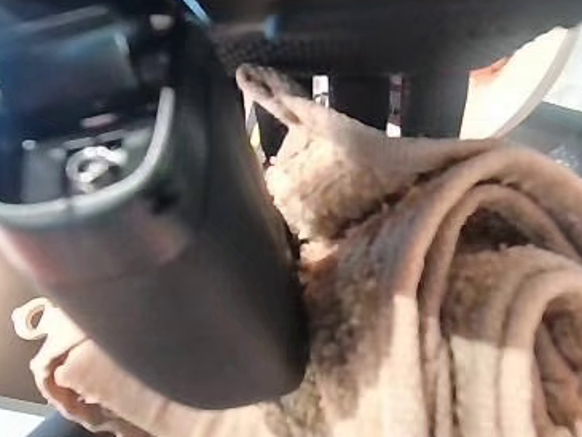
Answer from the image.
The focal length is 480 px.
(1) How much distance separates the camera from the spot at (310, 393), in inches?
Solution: Looks like 3.0 in.
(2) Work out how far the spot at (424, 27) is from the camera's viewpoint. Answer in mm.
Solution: I'd say 60 mm.
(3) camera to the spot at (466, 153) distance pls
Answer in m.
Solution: Somewhere near 0.074 m.
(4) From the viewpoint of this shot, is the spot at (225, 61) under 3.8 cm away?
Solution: No
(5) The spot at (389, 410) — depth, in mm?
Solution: Close to 69 mm.
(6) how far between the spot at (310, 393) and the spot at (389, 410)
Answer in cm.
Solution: They're about 1.4 cm apart.
